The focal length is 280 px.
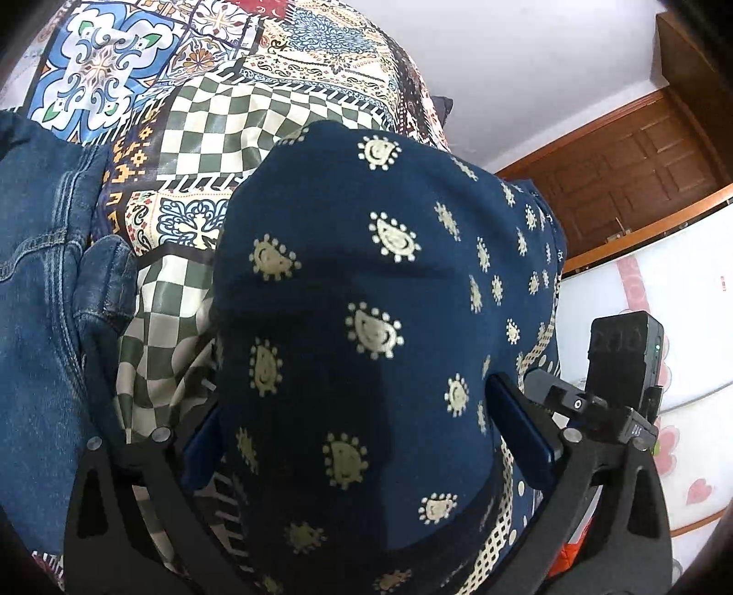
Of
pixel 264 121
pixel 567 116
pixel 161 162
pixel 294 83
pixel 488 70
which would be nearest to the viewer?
pixel 161 162

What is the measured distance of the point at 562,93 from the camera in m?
1.074

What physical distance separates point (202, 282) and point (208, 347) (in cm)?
3.0

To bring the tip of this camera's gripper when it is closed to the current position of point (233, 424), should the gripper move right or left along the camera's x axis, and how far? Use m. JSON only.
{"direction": "left", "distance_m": 0.037}

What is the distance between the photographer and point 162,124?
11.3cm

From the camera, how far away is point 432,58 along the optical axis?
920mm

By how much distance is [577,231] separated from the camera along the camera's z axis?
1386 mm

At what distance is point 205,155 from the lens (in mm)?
133

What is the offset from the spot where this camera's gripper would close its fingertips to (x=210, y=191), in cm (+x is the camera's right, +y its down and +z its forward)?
(-8.7, -9.3, 0.2)

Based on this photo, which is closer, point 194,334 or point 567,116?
point 194,334

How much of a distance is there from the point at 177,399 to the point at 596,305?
4.217 ft

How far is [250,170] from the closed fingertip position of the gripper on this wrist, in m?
0.130

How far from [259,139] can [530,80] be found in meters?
1.708

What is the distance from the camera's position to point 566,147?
54.13 inches

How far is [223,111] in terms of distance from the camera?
5.28 inches

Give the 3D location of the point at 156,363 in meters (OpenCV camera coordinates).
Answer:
(-0.089, 0.029, 0.092)

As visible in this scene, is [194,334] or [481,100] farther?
[481,100]

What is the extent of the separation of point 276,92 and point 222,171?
78 mm

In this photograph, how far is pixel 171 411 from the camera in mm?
88

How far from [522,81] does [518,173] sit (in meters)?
0.755

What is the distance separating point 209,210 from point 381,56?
10.70 inches

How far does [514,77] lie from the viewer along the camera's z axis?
1013 millimetres

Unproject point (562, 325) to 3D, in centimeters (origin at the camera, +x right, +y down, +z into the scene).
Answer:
(83.7, 13.1, 99.3)

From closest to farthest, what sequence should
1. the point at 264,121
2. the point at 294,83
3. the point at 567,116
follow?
the point at 264,121
the point at 294,83
the point at 567,116

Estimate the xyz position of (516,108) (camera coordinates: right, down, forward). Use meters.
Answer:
(0.915, -1.143, 1.258)

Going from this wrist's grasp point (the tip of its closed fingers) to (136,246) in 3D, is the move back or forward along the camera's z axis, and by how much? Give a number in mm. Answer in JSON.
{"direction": "back", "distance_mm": 28}

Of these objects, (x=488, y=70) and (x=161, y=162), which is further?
(x=488, y=70)
